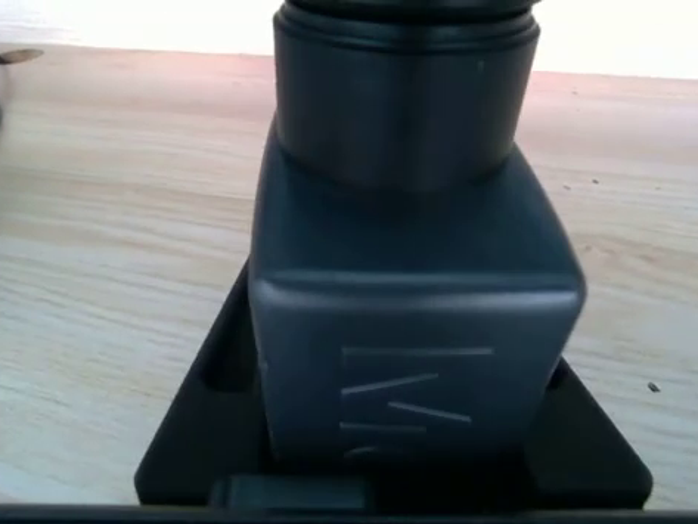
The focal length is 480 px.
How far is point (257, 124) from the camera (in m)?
0.29
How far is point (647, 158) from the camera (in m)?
0.25
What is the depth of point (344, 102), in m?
0.06
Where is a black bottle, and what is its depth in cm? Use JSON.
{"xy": [418, 279], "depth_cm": 5.3}
